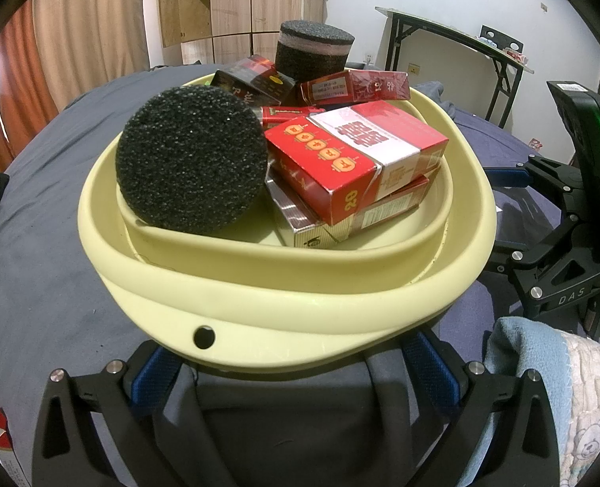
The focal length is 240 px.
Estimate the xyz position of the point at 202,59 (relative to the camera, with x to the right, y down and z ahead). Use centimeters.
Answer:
(-74.0, -143.3, 135.0)

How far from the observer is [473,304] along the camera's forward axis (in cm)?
11.6

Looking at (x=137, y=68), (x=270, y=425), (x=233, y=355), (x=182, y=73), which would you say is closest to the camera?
(x=233, y=355)

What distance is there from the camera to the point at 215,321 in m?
0.060

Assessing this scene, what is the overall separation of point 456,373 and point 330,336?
0.051m

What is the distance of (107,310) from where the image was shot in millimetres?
99

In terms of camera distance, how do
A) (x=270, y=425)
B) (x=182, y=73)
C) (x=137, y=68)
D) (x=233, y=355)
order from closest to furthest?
(x=233, y=355) < (x=270, y=425) < (x=182, y=73) < (x=137, y=68)

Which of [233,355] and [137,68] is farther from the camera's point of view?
[137,68]

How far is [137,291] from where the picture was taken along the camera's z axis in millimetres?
62

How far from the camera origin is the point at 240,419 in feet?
0.252

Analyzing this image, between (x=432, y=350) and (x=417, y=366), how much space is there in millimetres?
12

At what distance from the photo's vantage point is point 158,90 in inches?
10.30

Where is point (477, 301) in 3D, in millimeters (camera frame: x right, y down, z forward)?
(111, 35, 117)

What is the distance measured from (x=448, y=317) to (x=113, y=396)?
0.156 metres

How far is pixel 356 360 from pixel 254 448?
0.189ft

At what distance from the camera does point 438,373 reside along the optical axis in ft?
0.225

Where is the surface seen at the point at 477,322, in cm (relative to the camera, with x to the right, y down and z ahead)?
(10.7, 4.6, 10.9)

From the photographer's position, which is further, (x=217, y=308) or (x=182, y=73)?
(x=182, y=73)

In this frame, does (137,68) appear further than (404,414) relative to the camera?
Yes

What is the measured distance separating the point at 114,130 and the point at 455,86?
2.090 meters

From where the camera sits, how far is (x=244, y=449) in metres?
0.069

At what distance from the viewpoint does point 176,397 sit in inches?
2.82
